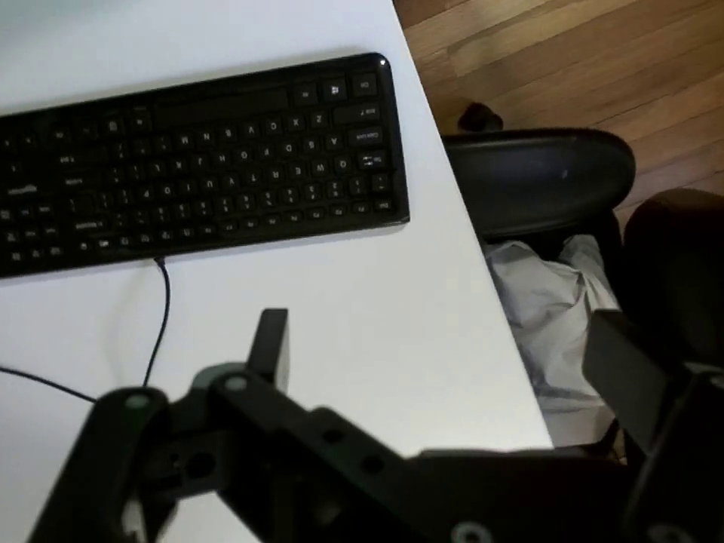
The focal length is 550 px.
The distance of the spot at pixel (24, 142) from the keyboard seen at (145, 173) is about 11.0 centimeters.
The distance of the spot at pixel (85, 48) from the spot at pixel (275, 90) is about 17.0 centimeters.
The distance of the spot at pixel (179, 272) from the spot at pixel (232, 247) is about 6.3 centimeters.
